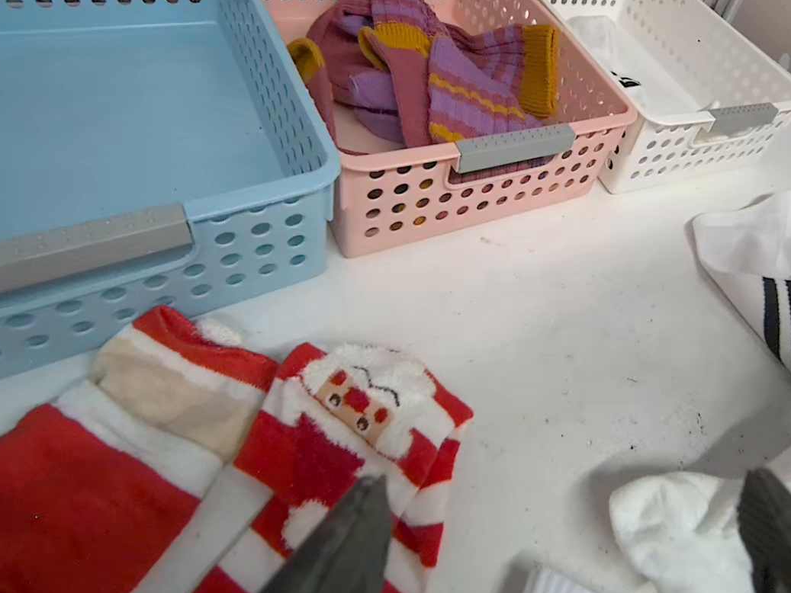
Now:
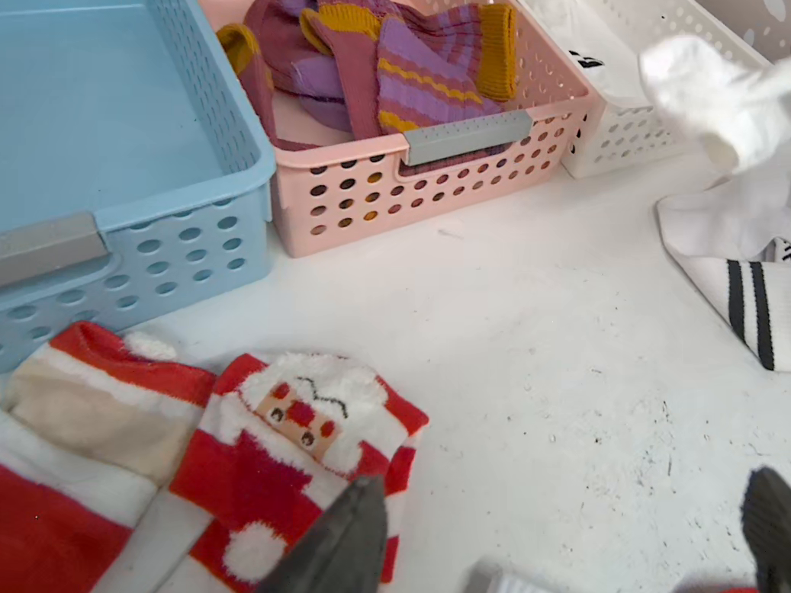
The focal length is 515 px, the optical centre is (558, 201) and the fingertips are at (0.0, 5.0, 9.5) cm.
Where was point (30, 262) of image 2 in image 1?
[126, 246]
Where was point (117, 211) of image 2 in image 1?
[201, 203]
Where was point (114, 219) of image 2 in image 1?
[199, 210]
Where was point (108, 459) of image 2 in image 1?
[181, 433]
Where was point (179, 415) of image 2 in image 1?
[244, 398]
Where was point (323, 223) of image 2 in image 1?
[376, 226]
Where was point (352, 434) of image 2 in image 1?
[404, 421]
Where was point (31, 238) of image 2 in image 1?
[130, 224]
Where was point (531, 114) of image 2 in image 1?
[573, 128]
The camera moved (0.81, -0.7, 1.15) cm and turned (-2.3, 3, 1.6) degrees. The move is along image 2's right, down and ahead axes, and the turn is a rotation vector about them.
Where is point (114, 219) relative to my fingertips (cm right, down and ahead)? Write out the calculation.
Same point in image 1: (199, 210)
Lens distortion: small
Without the rotation = (199, 210) rotated by (2.3, -3, -1.6) degrees = (158, 200)
Parallax in x = 158 − 114 = 44 px
Pixels from centre = 158 − 558 = -400 px
Depth = (focal length × move right − pixels from centre × move ahead) ÷ parallax = (515 × 0.81 − (-400) × 1.15) ÷ 44 = (417.15 − (-460)) ÷ 44 = 877.15 ÷ 44 = 19.9 cm
Right of the camera = (x − centre x) × depth ÷ focal length = (114 − 558) × 19.9 ÷ 515 = -17.2 cm
Down from the camera = (y − centre y) × depth ÷ focal length = (219 − 201) × 19.9 ÷ 515 = 0.7 cm
From the fingertips = (right, down, depth) − fingertips = (-17.2, 0.7, 19.9) − (0.0, 5.0, 9.5) = (-17.2, -4.3, 10.4) cm
Between the fingers? no
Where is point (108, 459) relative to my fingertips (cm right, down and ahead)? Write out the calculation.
Same point in image 1: (181, 433)
Lens distortion: small
Without the rotation = (181, 433) rotated by (2.3, -3, -1.6) degrees = (152, 428)
Parallax in x = 152 − 108 = 44 px
Pixels from centre = 152 − 558 = -406 px
Depth = (focal length × move right − pixels from centre × move ahead) ÷ parallax = (515 × 0.81 − (-406) × 1.15) ÷ 44 = (417.15 − (-466.9)) ÷ 44 = 884.05 ÷ 44 = 20.1 cm
Right of the camera ≈ -17.6 cm
Down from the camera ≈ 9.5 cm
From the fingertips = (right, down, depth) − fingertips = (-17.6, 9.5, 20.1) − (0.0, 5.0, 9.5) = (-17.6, 4.5, 10.6) cm
Between the fingers? no
